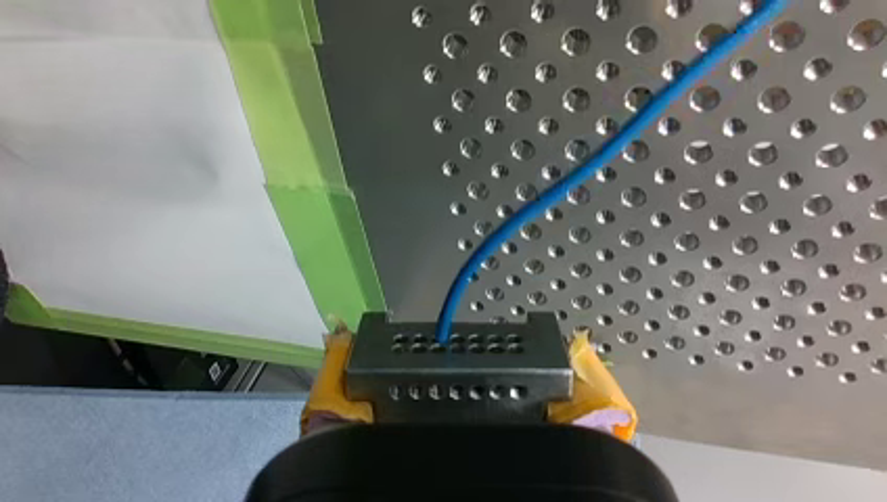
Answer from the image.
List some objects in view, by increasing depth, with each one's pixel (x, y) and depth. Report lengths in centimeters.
- green tape: [268, 42], 23.7 cm
- perforated metal plate: [731, 266], 24.7 cm

